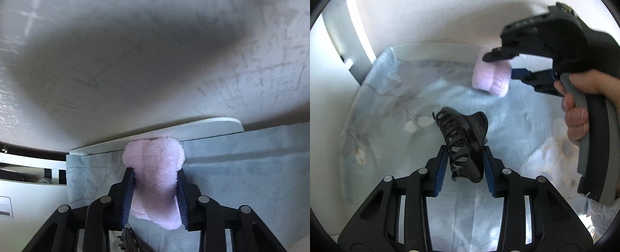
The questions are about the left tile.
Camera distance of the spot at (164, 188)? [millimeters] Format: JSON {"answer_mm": 96}
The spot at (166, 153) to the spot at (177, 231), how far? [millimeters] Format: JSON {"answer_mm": 72}
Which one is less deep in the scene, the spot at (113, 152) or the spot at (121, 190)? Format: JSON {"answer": "spot at (121, 190)"}
